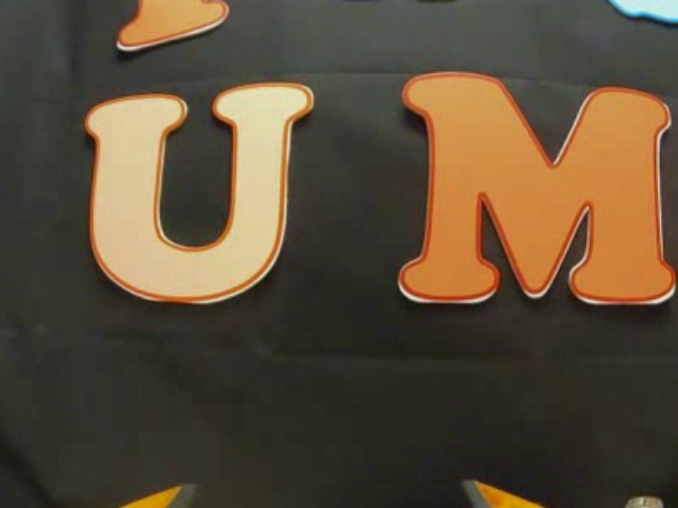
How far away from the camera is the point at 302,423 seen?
0.59 meters

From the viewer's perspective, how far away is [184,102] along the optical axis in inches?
24.52

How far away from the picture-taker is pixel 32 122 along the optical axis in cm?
63.0

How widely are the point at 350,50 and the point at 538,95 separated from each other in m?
0.24

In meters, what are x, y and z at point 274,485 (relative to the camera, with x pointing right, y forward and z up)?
(-0.079, 0.593, -0.322)

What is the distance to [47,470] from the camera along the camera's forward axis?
59.1 centimetres

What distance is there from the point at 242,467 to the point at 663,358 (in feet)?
1.75

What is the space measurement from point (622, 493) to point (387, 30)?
0.74m

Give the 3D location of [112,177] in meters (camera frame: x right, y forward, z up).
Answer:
(-0.281, 0.615, 0.110)

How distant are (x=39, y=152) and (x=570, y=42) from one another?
71.6 cm

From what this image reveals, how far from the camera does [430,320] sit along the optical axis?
58.5cm

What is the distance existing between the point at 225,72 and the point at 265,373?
422mm

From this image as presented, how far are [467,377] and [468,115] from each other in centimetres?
34.3

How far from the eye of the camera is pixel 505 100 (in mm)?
587

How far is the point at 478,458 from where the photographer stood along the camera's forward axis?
57.6cm

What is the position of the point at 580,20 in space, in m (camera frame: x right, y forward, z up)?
(0.318, 0.587, 0.350)

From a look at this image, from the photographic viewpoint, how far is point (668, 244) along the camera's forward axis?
1.797 ft

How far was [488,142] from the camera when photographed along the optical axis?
1.928 ft
